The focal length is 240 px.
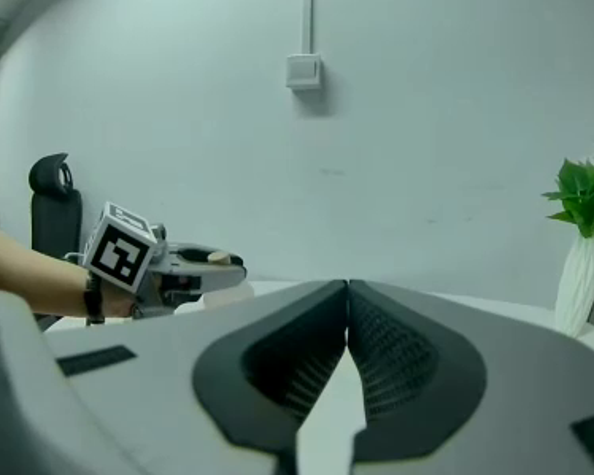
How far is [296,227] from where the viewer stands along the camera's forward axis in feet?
2.22

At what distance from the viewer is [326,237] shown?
2.168 feet

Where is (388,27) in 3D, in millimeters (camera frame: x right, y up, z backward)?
(214, 533, -430)

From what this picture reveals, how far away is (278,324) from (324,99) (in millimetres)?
601

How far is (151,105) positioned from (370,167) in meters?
0.76

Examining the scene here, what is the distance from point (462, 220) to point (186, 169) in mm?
824

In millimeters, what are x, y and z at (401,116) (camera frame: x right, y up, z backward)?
(253, 294, -502)

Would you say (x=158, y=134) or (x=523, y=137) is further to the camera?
(x=158, y=134)

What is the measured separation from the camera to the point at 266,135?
62.1 cm

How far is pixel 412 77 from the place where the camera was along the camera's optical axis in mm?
458

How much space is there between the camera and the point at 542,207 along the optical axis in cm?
45.6

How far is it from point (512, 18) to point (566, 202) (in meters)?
0.58

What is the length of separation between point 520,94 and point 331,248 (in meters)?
0.68

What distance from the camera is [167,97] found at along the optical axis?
684 mm

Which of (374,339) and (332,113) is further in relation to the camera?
(332,113)

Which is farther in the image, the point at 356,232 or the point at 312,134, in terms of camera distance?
the point at 356,232

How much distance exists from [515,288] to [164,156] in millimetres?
1177

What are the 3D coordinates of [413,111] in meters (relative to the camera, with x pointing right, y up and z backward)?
(0.284, 0.304, -0.488)

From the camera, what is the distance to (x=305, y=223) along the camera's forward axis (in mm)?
665

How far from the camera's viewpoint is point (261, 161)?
648mm

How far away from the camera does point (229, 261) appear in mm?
354
